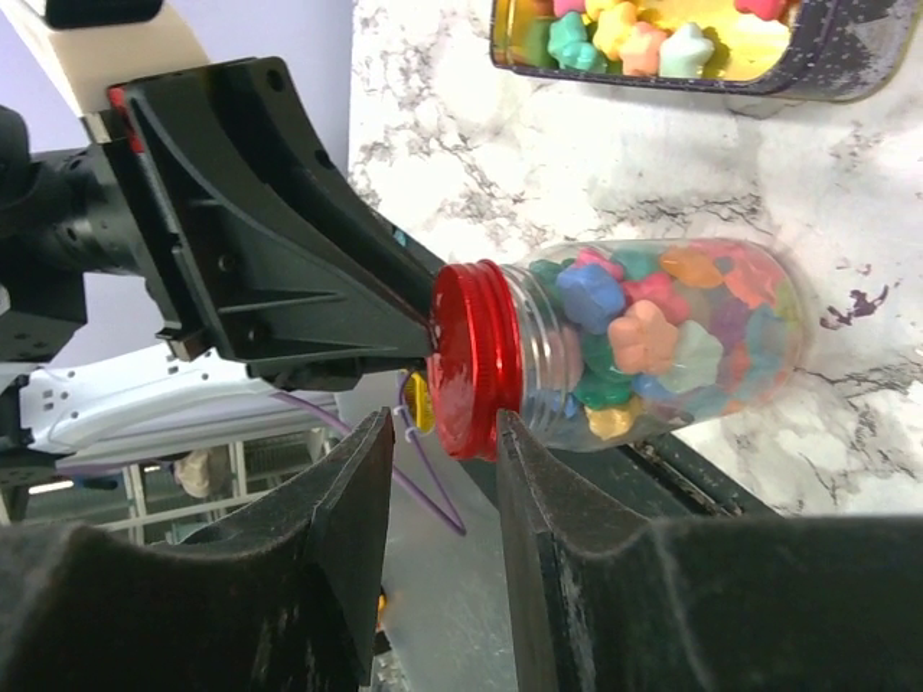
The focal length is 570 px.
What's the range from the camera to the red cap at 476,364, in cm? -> The camera is 15.9 centimeters from the red cap at 476,364.
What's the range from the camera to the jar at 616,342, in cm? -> The camera is 17.3 centimeters from the jar at 616,342.
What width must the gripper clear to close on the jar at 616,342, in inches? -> About 2.7 inches, judging by the image.
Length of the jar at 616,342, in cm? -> Best guess, 13.6 centimeters.
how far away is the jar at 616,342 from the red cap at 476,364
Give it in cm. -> The distance is about 4.6 centimeters.
